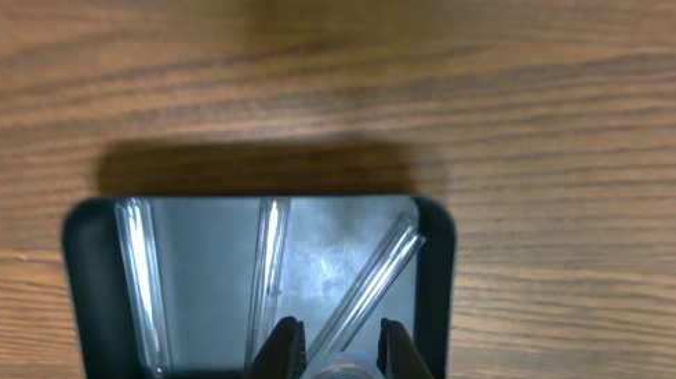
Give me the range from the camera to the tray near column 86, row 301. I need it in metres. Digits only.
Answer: 0.218
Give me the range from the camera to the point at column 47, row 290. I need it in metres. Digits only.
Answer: 0.258
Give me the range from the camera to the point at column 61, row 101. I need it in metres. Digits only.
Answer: 0.237
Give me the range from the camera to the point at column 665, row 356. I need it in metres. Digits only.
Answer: 0.273
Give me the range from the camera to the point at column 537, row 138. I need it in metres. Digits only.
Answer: 0.244
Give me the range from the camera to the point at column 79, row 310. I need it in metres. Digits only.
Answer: 0.214
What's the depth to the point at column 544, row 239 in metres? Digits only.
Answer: 0.256
